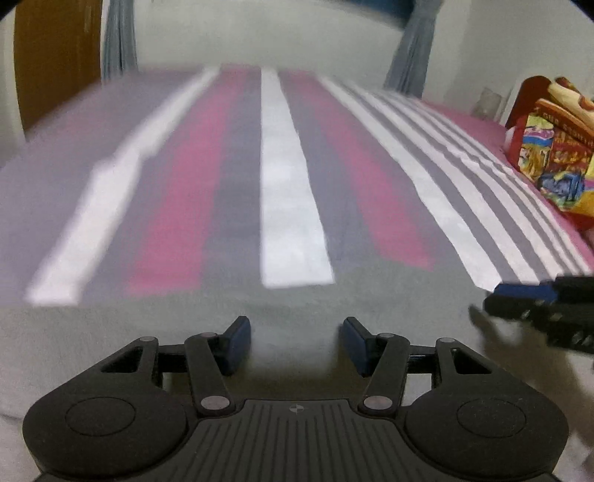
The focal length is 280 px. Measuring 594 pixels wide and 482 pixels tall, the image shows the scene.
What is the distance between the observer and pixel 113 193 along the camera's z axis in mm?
257

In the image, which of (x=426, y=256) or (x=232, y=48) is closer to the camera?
(x=426, y=256)

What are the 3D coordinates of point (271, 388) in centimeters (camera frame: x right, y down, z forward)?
(-1.3, 7.0, 13.4)

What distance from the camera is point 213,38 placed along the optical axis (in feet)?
3.941

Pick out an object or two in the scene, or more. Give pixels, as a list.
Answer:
- colourful printed bag [553, 163]

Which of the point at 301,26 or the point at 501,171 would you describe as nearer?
the point at 501,171

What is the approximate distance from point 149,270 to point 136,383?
156 mm

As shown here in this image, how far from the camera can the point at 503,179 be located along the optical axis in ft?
1.591

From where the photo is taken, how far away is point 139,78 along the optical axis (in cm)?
66.5

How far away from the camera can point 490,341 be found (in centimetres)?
17.6

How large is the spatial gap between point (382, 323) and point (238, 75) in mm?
874

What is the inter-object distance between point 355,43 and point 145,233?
1.832 m

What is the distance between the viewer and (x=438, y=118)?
76.5cm

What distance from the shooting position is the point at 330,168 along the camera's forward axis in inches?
13.66

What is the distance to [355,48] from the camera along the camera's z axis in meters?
1.388

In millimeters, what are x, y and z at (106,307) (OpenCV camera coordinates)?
(-135, 37, 161)

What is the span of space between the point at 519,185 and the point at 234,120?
669 millimetres

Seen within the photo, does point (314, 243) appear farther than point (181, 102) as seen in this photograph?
No
